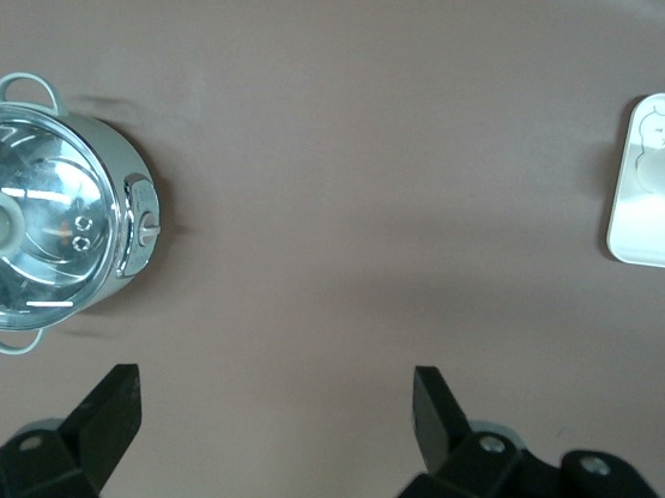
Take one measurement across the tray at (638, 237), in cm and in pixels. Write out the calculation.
True span ≈ 21.7 cm
Edges: (645, 98), (645, 265)
Span in the image = 265 − 98 = 167 px
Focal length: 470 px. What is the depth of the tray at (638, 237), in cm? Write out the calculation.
Distance = focal length × true span / span in the image = 470 × 21.7 / 167 = 61.1 cm
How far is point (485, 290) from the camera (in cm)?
62.6
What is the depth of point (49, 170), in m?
0.570
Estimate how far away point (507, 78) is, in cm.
59.6
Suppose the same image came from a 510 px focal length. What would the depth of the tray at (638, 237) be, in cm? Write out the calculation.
Distance = focal length × true span / span in the image = 510 × 21.7 / 167 = 66.3 cm
